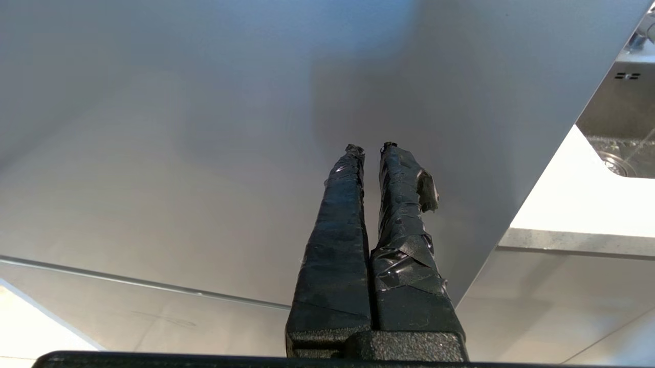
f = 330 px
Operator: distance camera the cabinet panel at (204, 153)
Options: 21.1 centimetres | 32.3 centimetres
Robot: 21.1 centimetres
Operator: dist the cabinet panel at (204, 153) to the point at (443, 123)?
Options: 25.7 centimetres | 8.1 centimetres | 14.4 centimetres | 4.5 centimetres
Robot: 14.4 centimetres
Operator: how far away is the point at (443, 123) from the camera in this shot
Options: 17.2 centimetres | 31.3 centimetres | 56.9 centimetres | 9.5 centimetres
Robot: 17.2 centimetres
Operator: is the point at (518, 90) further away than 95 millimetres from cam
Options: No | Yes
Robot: Yes
